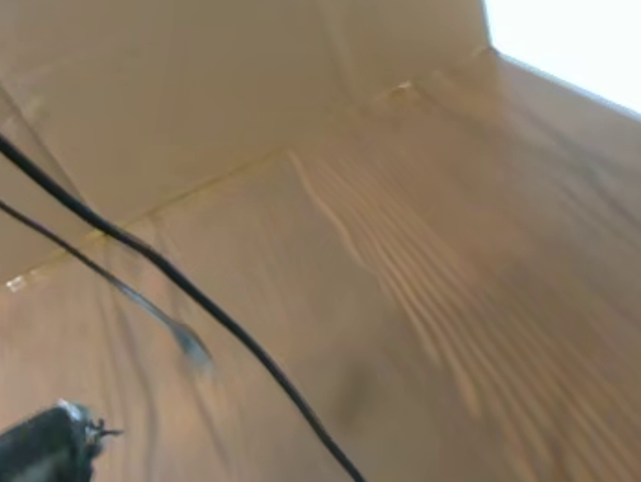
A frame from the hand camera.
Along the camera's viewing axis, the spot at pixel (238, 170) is 84.1 centimetres out.
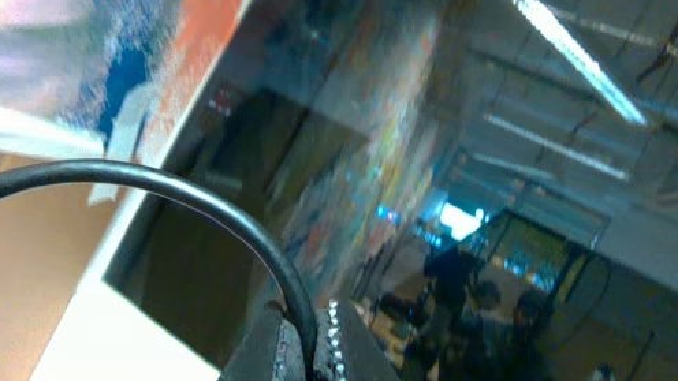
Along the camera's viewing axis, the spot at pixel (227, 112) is 84.3 centimetres out.
